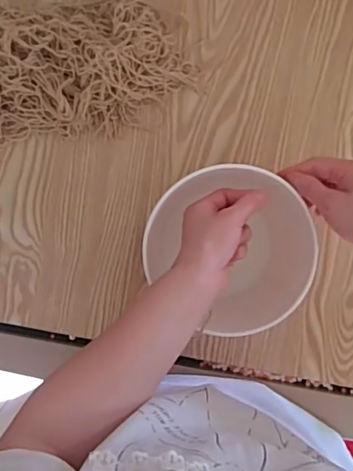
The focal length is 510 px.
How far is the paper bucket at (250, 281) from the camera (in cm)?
55.1
